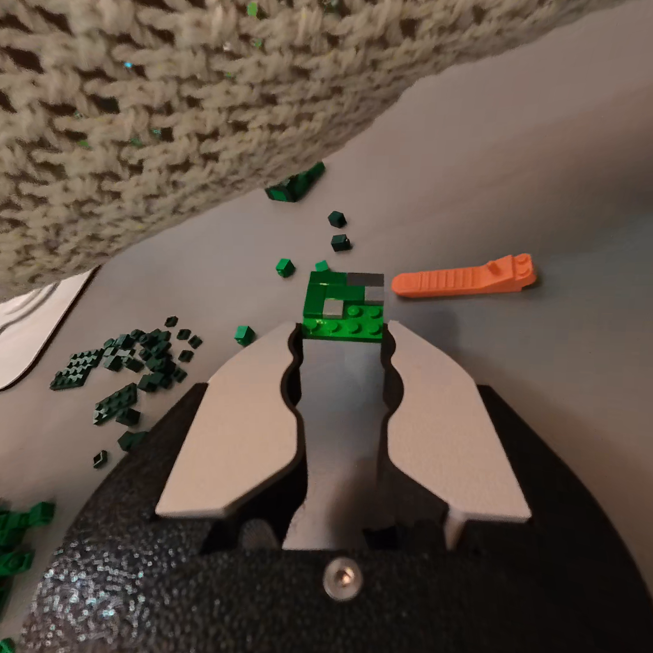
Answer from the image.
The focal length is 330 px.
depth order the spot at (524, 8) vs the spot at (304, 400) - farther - The spot at (304, 400)
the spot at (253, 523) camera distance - 58 millimetres
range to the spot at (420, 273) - 193 millimetres
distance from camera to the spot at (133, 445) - 195 millimetres
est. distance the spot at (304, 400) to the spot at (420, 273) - 98 millimetres
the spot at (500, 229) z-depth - 197 millimetres
